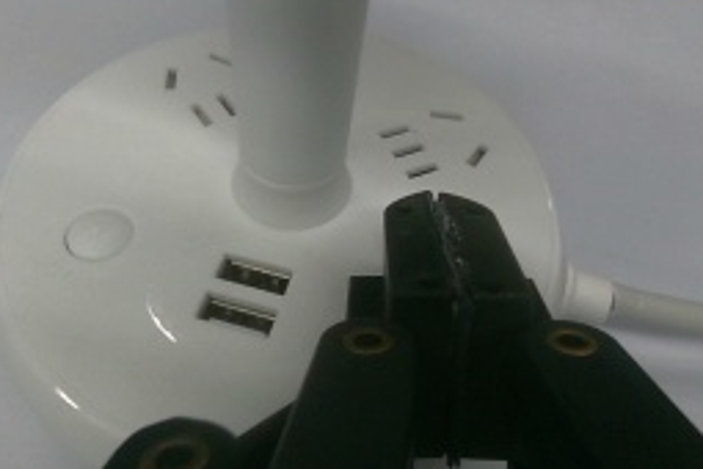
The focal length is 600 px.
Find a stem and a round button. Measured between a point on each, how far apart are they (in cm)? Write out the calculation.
Stem: at (293, 40), depth ~ 8.8 cm
Round button: at (97, 233), depth ~ 11.3 cm
Difference across the image ~ 5.0 cm
Depth difference = 11.3 - 8.8 = 2.5 cm
Distance = sqrt(difference across the image**2 + depth difference**2) = sqrt(5.0**2 + 2.5**2) = 5.6 cm
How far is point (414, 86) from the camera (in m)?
0.151
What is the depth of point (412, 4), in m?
0.226
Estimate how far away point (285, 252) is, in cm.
11.4
